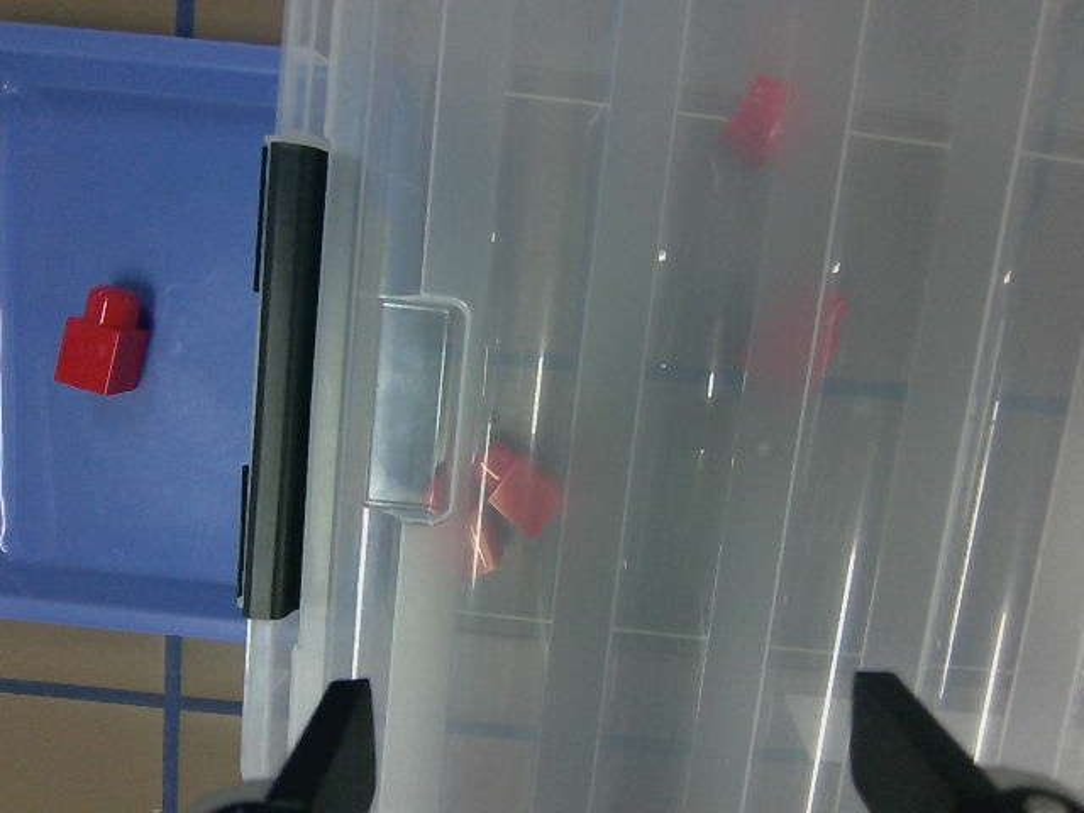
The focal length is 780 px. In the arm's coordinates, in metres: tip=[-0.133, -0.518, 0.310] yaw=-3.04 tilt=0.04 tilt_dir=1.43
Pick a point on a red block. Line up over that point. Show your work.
Red block: at (104, 348)
Going straight down, the gripper lands at: (573, 431)
Gap right in the picture: about -0.259 m
Gap up in the picture: about 0.054 m
Picture right, in the arm's axes = (cos(yaw), sin(yaw)) = (cos(-3.04), sin(-3.04)) = (-0.995, -0.101)
Picture up, in the arm's axes = (-sin(yaw), cos(yaw)) = (0.101, -0.995)
Move = gap right * picture right + gap up * picture up = -0.259 * (-0.995, -0.101) + 0.054 * (0.101, -0.995) = (0.263, -0.028) m
New position = tip + move = (-0.133, -0.518) + (0.263, -0.028) = (0.130, -0.546) m
Distance to move = sqrt(0.263^2 + (-0.028)^2) = 0.264 m
Lined up before the move (within 0.02 m)? 0.264 >= 0.02, so no
